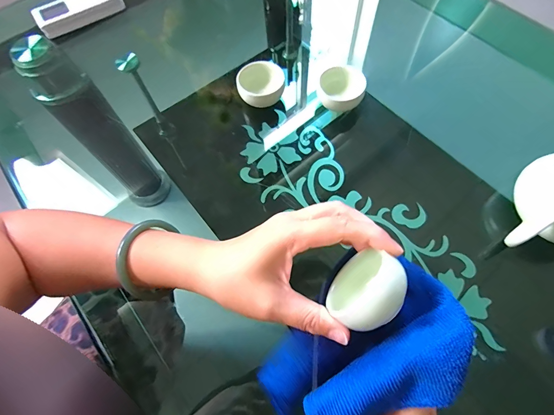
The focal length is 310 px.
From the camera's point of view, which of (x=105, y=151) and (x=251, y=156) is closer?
(x=251, y=156)

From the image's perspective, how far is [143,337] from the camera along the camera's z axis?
1.211ft

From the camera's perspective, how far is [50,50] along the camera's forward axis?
46.3 centimetres

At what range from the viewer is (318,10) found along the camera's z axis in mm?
2046

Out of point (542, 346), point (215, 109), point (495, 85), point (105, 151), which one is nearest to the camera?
point (542, 346)

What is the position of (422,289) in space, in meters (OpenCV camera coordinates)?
(0.102, 0.057, 0.215)

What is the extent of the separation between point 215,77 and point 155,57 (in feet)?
0.367

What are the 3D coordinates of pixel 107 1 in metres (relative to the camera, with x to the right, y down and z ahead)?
(-0.254, -0.308, 0.470)

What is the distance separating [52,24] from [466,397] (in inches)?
34.92

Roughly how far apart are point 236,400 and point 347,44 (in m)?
2.236

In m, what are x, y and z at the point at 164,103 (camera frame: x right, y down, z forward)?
(-0.215, -0.199, 0.598)

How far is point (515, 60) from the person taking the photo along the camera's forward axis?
0.512 m

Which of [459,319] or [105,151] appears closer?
[459,319]

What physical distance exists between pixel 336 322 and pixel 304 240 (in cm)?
5.8

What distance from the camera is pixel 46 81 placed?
1.553ft

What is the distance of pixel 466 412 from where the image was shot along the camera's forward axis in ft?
1.699

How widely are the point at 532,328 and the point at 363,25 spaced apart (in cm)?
224.4

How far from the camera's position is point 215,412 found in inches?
17.74

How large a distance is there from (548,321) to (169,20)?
821 mm

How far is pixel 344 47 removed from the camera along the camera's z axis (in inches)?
84.23

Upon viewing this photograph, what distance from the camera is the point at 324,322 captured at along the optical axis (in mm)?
204

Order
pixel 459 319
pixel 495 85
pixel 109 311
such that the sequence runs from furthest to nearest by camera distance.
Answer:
pixel 495 85
pixel 109 311
pixel 459 319

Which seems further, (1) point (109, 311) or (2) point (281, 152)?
(2) point (281, 152)
